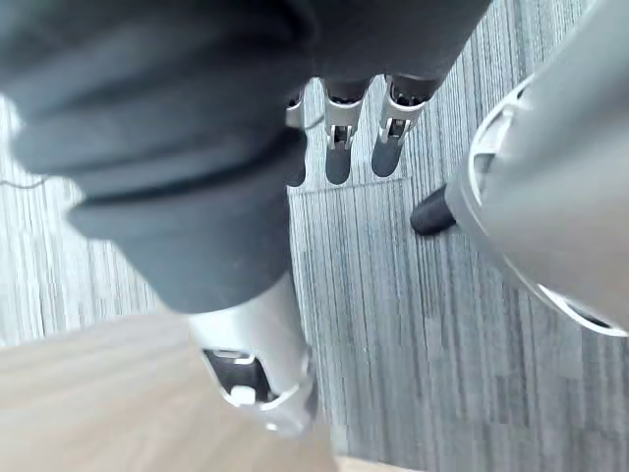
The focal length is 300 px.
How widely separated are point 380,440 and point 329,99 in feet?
2.263

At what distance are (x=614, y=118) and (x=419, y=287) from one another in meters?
0.517

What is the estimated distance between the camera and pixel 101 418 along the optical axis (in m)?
0.264

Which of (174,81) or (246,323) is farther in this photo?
(246,323)

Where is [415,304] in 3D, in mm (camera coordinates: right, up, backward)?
(214, -111, -584)

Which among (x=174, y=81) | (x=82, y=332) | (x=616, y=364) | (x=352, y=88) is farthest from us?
(x=616, y=364)

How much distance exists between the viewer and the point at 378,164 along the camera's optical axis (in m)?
0.198

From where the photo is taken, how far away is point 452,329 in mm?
564

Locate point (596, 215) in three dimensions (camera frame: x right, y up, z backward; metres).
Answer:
(0.104, 0.012, -0.106)

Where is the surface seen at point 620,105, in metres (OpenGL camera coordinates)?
(0.097, 0.044, -0.089)

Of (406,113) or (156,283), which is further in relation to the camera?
(406,113)

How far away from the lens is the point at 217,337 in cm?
6.8

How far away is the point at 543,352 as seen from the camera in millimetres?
515

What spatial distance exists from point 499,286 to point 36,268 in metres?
1.363

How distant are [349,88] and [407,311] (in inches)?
21.10

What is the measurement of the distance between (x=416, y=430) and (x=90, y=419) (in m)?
0.572

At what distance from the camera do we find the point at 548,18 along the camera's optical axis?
1.598 feet

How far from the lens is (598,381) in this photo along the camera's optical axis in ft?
1.603

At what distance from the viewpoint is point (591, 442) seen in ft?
1.624

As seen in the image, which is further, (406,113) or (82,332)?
(82,332)

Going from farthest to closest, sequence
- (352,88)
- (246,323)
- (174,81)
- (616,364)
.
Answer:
(616,364), (352,88), (246,323), (174,81)

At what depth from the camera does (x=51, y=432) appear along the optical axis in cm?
22.9

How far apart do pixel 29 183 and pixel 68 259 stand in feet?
1.037
